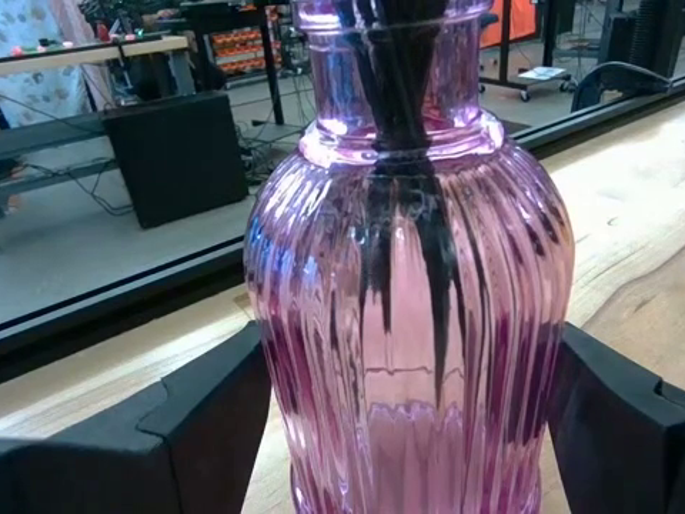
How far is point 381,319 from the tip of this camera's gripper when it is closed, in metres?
0.036

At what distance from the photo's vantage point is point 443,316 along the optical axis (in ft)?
0.242

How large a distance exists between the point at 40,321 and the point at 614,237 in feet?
0.919

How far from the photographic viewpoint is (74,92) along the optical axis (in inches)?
133.91

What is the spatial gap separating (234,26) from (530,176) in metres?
3.138

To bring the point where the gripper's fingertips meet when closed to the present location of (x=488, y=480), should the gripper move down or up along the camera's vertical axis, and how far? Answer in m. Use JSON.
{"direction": "down", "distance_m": 0.025}

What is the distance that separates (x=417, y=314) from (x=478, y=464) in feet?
0.122

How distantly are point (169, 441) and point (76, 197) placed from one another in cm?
326.2

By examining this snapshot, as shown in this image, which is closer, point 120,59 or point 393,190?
point 393,190

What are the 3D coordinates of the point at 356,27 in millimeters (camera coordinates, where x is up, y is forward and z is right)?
(34, 68, 2)

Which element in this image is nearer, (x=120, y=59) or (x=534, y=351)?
(x=534, y=351)

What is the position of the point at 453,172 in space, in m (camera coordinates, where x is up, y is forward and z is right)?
(0.014, 0.074, 0.018)

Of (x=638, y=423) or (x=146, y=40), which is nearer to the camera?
(x=638, y=423)

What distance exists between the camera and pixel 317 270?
0.077m

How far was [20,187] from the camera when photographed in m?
2.481

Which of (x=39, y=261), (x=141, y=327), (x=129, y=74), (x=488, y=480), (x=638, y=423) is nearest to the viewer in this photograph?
(x=638, y=423)

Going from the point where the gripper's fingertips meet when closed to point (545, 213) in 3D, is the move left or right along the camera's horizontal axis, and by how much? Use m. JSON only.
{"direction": "right", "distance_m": 0.023}

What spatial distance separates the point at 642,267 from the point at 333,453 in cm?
19.6

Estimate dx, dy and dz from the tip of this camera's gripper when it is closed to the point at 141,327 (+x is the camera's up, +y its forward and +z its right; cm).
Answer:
(-1.3, 10.8, -10.6)

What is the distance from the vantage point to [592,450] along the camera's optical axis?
0.075m

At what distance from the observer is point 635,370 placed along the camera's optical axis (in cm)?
7.7

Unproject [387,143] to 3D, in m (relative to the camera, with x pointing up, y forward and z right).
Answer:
(0.018, 0.076, 0.007)

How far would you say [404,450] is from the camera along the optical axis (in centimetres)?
8.5

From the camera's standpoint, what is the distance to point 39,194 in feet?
9.778

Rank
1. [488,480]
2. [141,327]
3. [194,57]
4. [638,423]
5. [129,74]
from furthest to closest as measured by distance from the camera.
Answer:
[194,57], [129,74], [141,327], [488,480], [638,423]

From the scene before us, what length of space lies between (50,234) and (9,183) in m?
0.356

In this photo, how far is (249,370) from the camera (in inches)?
3.35
